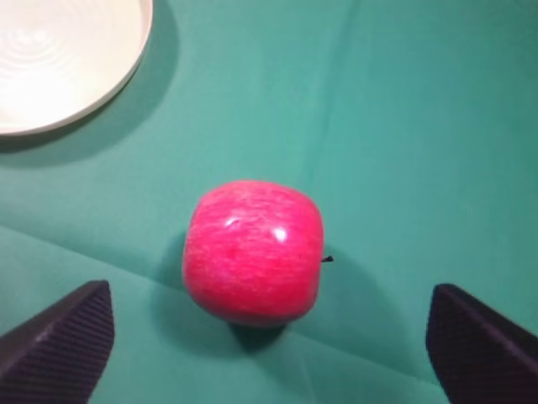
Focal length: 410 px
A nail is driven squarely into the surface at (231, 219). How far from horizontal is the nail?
About 71°.
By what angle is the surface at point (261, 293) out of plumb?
About 56°.
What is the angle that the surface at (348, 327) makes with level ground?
About 0°.
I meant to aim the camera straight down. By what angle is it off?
About 17°.
